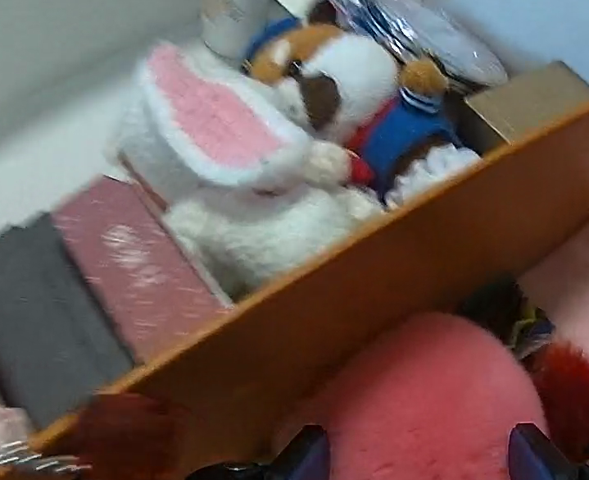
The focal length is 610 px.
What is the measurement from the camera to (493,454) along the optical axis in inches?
5.76

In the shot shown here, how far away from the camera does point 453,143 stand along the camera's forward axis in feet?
0.670

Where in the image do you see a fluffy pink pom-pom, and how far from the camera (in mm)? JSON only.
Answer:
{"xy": [420, 444], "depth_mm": 148}

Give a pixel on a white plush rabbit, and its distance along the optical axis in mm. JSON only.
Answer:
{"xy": [231, 148], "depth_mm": 172}

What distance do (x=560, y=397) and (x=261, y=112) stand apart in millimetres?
134

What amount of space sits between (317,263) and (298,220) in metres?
0.050

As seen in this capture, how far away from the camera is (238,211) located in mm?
168

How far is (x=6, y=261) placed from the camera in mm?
153

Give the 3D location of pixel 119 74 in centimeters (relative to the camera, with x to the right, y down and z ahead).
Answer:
(-9.1, -8.4, 29.6)

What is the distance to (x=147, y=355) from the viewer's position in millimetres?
132

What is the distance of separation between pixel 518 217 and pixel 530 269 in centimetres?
6.6

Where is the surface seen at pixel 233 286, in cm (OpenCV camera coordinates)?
(-1.7, 1.2, 16.6)

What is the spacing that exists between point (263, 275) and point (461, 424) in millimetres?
65

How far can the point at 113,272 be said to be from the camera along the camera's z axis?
143mm

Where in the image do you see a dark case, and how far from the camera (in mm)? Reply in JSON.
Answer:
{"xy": [36, 311], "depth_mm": 145}

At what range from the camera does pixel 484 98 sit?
213mm

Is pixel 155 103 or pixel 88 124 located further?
pixel 88 124

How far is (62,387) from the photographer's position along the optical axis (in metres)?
0.136

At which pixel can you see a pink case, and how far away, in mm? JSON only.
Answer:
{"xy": [142, 262], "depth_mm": 143}

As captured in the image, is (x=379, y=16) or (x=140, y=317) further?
(x=379, y=16)

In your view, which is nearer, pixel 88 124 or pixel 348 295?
pixel 348 295

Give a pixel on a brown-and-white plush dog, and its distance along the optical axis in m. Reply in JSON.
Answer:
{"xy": [337, 91], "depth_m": 0.209}

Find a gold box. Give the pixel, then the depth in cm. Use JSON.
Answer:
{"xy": [535, 98], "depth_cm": 21.5}
